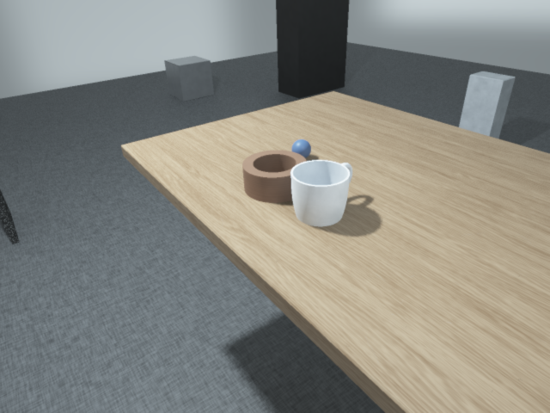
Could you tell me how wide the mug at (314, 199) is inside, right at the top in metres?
0.083
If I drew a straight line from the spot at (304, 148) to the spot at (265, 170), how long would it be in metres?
0.105
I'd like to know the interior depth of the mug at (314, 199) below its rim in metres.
0.068
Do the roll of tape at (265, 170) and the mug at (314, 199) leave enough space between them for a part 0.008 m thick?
yes
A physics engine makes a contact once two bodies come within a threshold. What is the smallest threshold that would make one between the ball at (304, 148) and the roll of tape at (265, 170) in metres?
0.057
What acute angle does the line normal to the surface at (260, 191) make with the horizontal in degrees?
0
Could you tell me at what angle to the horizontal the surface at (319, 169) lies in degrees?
89
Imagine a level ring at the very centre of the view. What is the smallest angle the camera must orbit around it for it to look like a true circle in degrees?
59
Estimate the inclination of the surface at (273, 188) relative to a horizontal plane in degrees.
90
